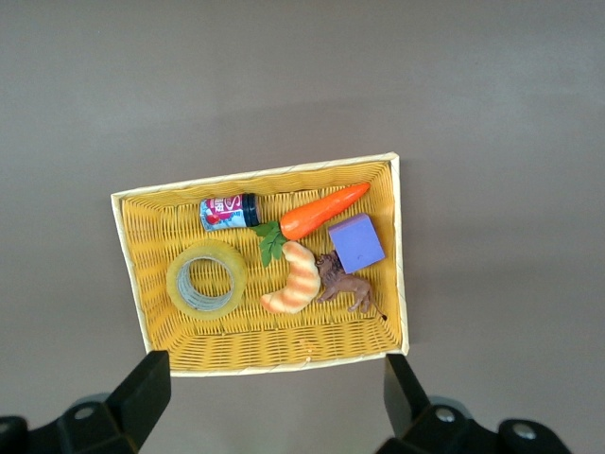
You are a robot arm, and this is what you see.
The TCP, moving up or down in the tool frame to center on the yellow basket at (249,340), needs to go 168 mm down.
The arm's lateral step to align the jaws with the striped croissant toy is 13 mm to the right.
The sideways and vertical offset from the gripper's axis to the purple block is 81 mm to the right and 11 mm up.
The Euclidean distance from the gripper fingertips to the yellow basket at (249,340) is 444 mm.
